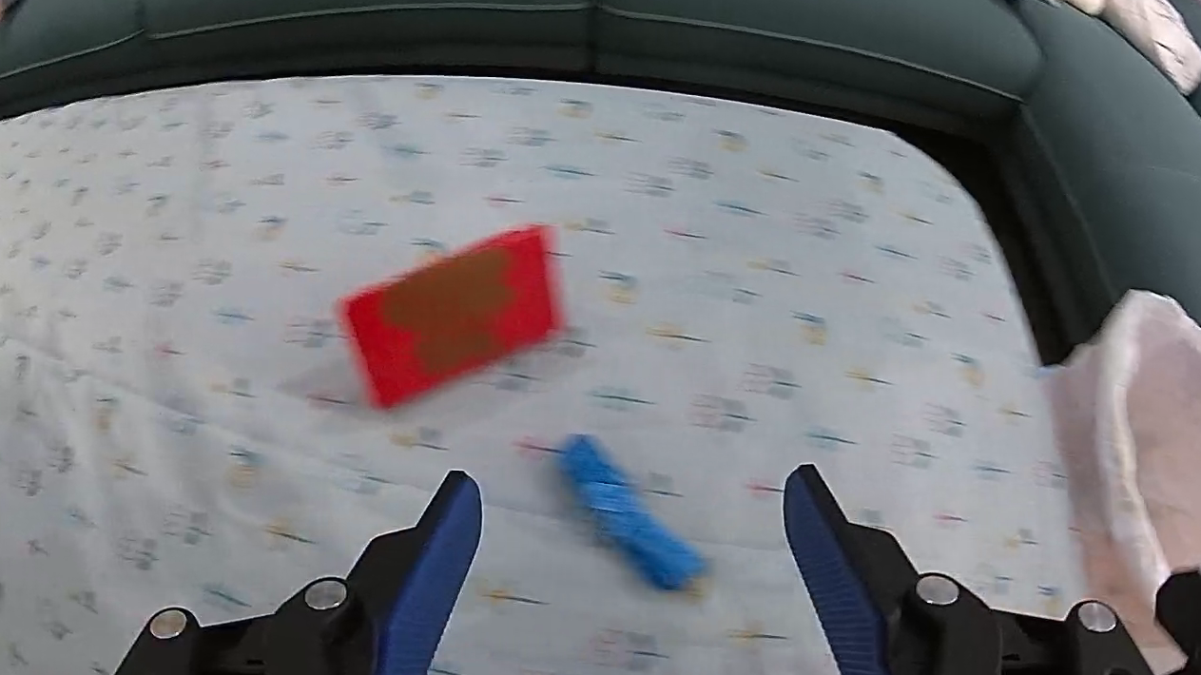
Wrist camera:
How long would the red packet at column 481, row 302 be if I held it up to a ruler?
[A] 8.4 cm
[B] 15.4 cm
[A] 8.4 cm
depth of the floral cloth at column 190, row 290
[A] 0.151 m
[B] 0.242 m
[B] 0.242 m
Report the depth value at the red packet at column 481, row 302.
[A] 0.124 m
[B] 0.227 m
[B] 0.227 m
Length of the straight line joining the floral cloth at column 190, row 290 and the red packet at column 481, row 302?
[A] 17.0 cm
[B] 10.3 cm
[A] 17.0 cm
